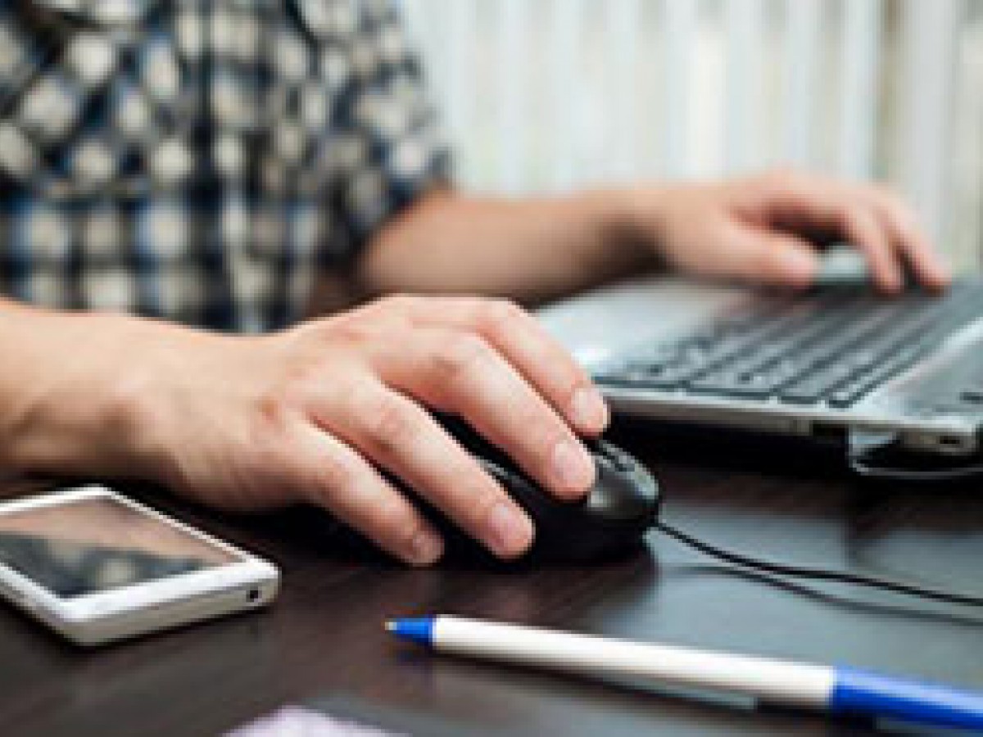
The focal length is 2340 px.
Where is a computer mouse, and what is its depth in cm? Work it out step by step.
Position in the image: (551, 516)
Edges: (289, 522), (660, 501)
Size in pixels = sqrt((660 - 289)^2 + (522 - 501)^2) = 372 px
Actual size ≈ 9.1 cm
Distance from the camera = focal length * actual size / size in pixels = 2340 * 9.1 / 372 = 57.2 cm
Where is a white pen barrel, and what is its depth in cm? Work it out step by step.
Position in the image: (639, 662)
Edges: (432, 635), (831, 688)
Size in pixels = sqrt((831 - 432)^2 + (688 - 635)^2) = 403 px
Actual size ≈ 8.6 cm
Distance from the camera = focal length * actual size / size in pixels = 2340 * 8.6 / 403 = 49.9 cm
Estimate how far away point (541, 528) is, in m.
0.571
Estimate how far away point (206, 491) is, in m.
0.610
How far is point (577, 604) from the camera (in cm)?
54.8
